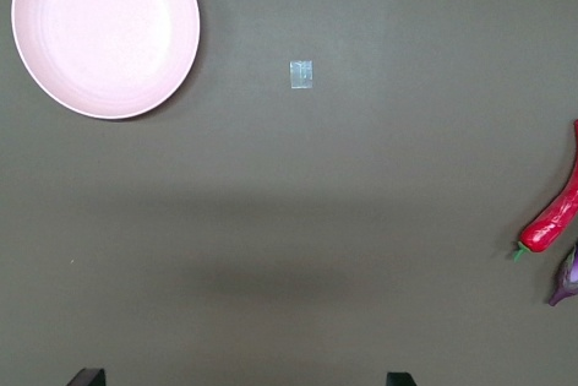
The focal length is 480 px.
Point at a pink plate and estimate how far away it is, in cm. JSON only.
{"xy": [104, 12], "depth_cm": 51.3}
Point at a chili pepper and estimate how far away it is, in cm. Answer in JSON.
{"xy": [550, 223], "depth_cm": 53.9}
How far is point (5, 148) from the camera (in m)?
0.547
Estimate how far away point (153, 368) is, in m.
0.598
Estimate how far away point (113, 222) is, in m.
0.563
